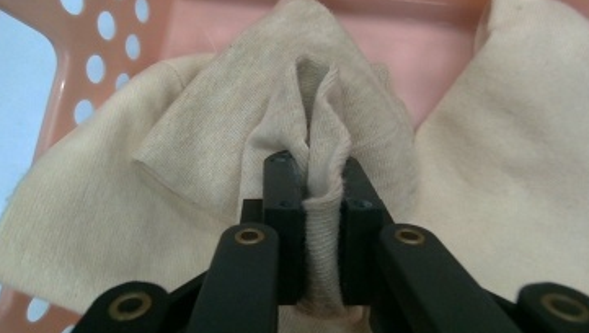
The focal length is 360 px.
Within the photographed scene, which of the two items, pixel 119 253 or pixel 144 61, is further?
pixel 144 61

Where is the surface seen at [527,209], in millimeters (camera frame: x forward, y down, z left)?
(126, 15, -81)

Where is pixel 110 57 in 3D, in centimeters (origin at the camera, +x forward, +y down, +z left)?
(11.7, -3.7, 6.3)

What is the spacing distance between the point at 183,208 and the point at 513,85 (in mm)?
108

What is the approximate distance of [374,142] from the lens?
9.9cm

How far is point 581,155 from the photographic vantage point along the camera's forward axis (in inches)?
4.66

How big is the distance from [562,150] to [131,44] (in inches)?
6.00

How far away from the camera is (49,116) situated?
0.325ft

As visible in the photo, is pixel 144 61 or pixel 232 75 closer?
pixel 232 75

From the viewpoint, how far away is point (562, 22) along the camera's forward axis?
0.111 metres

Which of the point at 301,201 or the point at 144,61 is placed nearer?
the point at 301,201

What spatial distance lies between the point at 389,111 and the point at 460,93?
36mm

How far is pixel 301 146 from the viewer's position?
0.094 m

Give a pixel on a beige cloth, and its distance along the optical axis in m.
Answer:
(180, 162), 0.091 m

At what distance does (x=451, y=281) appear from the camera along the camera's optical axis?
0.060m

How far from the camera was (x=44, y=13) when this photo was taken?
0.298 feet

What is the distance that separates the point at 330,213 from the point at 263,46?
0.158ft

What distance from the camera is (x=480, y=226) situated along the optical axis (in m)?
0.129
